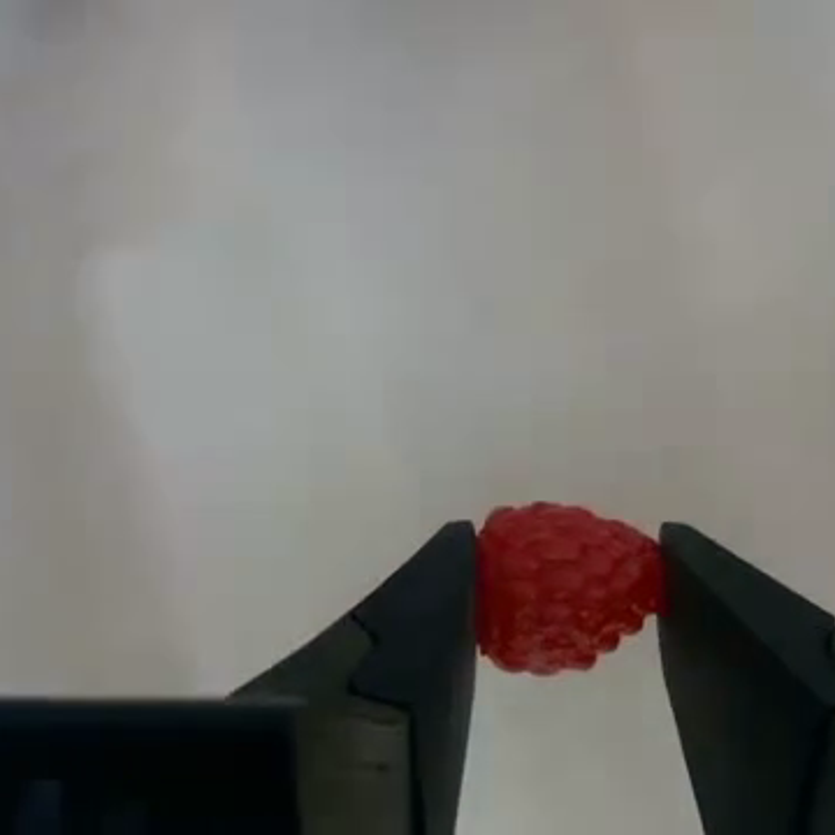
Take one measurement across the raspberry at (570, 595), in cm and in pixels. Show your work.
True span ≈ 2.1 cm
Opposite edges: (570, 506), (570, 666)
Span in the image = 666 − 506 = 160 px
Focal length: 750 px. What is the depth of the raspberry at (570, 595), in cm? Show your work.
Distance from the camera = focal length × true span ÷ span in the image = 750 × 2.1 ÷ 160 = 9.8 cm
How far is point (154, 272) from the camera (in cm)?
17.0
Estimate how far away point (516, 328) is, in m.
0.17
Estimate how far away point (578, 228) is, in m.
0.17
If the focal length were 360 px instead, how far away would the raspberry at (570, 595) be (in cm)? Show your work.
Distance from the camera = focal length × true span ÷ span in the image = 360 × 2.1 ÷ 160 = 4.7 cm
